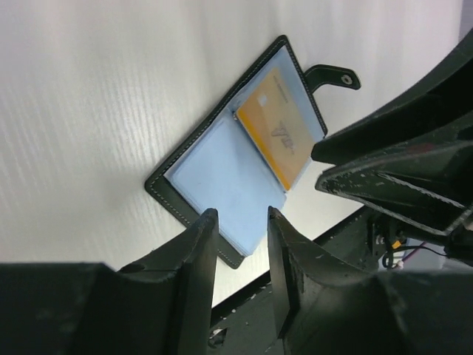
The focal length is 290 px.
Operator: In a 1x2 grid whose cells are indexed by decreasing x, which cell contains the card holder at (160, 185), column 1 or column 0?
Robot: column 1
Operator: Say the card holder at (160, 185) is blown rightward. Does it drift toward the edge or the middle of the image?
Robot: the middle
